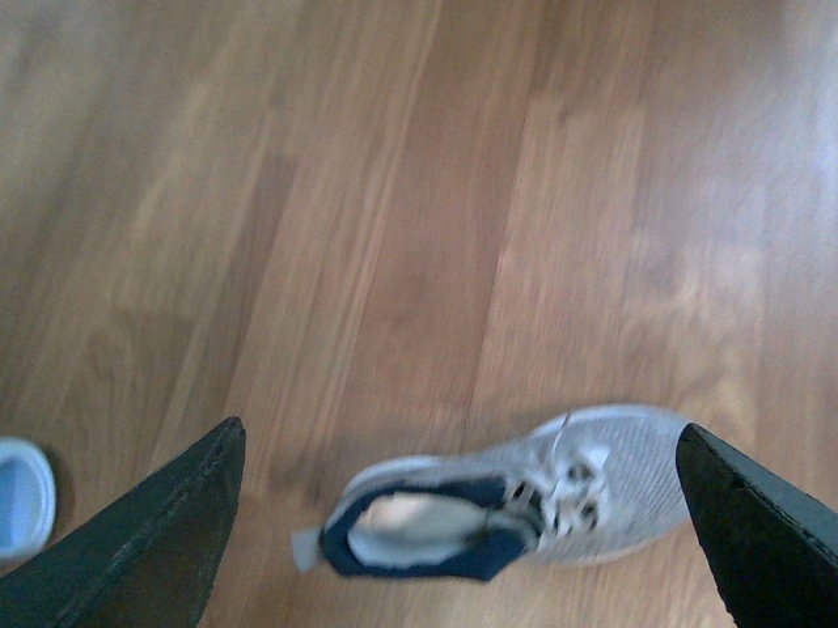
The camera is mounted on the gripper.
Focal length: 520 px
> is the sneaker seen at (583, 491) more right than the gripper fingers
Yep.
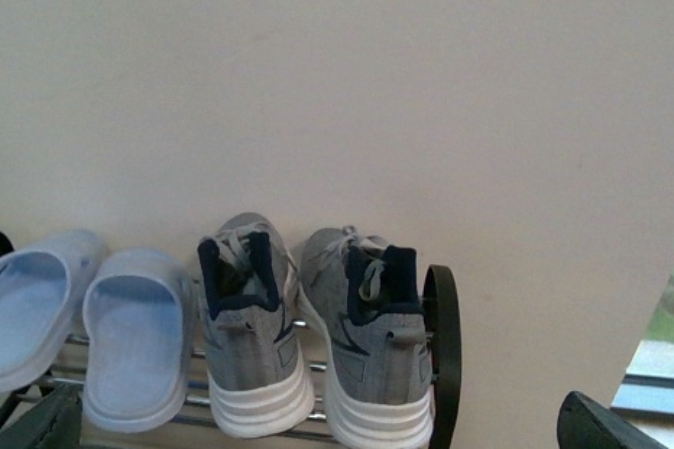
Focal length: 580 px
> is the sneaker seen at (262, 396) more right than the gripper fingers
Nope.
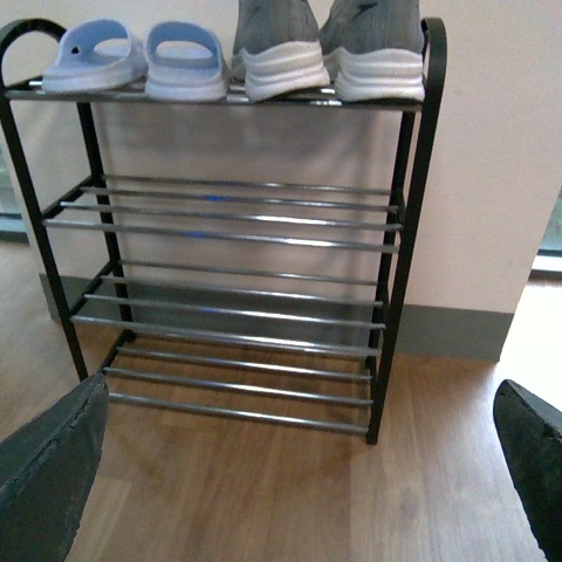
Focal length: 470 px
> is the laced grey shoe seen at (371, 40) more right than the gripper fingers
Yep.
